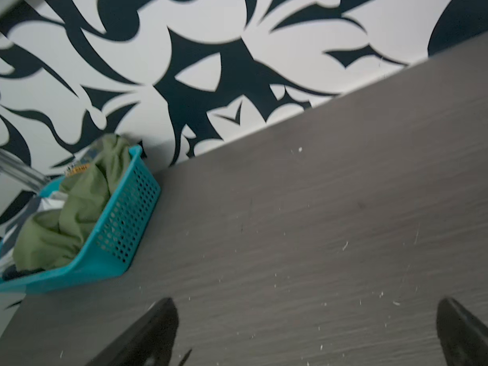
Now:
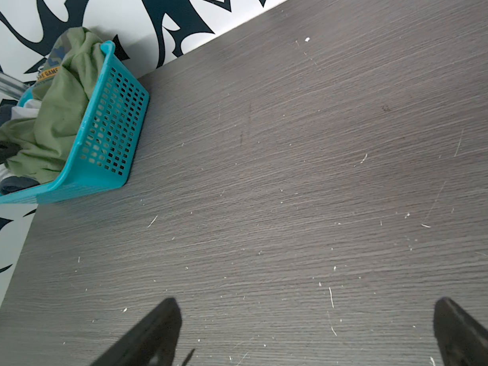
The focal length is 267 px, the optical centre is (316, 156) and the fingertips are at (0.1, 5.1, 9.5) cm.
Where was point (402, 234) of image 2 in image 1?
[377, 312]
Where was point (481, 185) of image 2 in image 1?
[436, 267]
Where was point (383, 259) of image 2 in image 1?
[362, 336]
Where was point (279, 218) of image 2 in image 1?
[272, 301]
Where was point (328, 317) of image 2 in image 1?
out of view
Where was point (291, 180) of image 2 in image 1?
[283, 265]
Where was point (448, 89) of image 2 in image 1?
[406, 191]
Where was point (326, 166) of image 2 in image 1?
[314, 253]
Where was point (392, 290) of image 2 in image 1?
[371, 365]
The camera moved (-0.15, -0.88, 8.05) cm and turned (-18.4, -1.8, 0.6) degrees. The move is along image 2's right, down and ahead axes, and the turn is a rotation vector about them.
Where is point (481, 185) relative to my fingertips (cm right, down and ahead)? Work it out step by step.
Match in image 1: (436, 267)
Lens distortion: small
Corrected for the turn = (436, 267) rotated by (18.4, 1.8, -0.6) degrees = (438, 175)
Shift in x = 438 - 481 = -43 px
Pixels from centre = 438 - 316 = 122 px
Depth = (focal length * move right - pixels from centre * move ahead) / shift = (267 * (-0.15) - 122 * 8.05) / (-43) = (-40.05 - 982.1) / (-43) = -1022.15 / (-43) = 23.8 cm
Right of the camera: about 14.8 cm
Down from the camera: about 2.4 cm
Offset = (right, down, depth) - fingertips = (14.8, 2.4, 23.8) - (0.1, 5.1, 9.5) = (14.7, -2.7, 14.3) cm
Between the fingers? no
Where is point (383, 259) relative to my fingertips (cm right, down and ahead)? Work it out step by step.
Match in image 1: (362, 336)
Lens distortion: small, but non-square pixels can throw off triangulation
Depth by eye: about 25.0 cm
Right of the camera: about 6.3 cm
Down from the camera: about 9.0 cm
Offset = (right, down, depth) - fingertips = (6.3, 9.0, 25.0) - (0.1, 5.1, 9.5) = (6.2, 3.9, 15.5) cm
Between the fingers? no
